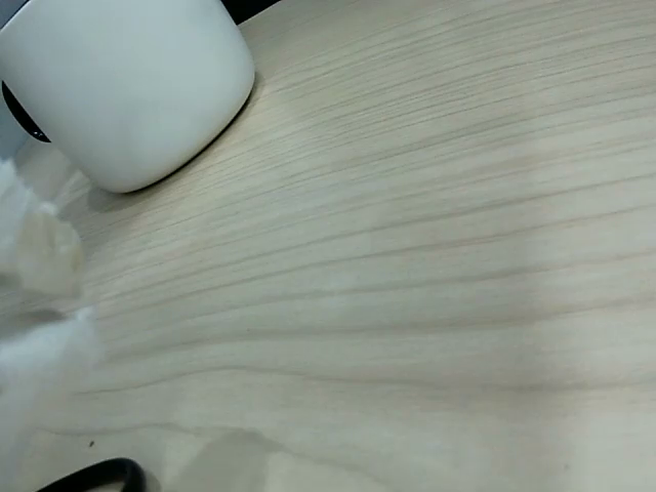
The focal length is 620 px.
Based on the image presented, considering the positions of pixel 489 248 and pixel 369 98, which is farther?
pixel 369 98

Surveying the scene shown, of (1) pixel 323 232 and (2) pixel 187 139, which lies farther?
(2) pixel 187 139

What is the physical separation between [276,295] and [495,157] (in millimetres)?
27

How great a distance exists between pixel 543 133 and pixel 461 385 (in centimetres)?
2.9

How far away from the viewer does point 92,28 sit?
0.075 m

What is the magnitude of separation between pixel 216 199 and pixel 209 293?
0.065 feet

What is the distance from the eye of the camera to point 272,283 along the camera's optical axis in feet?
0.218

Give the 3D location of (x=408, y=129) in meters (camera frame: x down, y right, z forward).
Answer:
(-0.016, 0.006, 0.073)

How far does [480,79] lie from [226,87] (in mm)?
46

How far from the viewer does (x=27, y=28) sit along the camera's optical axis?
70 millimetres

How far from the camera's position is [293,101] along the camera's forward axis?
9.6cm

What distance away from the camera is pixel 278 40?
0.121 m

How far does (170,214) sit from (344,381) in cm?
5.1

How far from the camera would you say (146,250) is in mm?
88

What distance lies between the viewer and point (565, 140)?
0.058m

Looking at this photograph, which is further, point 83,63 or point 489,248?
point 83,63

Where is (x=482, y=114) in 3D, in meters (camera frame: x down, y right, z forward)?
(-0.017, 0.014, 0.068)

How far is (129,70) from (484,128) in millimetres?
54

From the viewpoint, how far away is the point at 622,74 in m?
0.060

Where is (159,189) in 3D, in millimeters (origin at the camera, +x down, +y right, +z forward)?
(-12, -35, 102)

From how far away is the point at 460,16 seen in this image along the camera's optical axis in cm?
8.8
